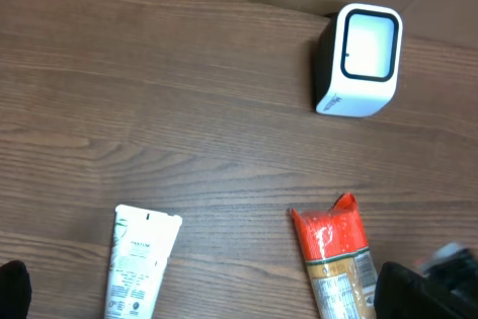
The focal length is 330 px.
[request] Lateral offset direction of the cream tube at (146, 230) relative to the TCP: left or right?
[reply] Left.
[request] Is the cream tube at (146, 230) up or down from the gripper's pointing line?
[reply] Down.
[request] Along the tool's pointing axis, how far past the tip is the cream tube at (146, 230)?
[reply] 23 cm.
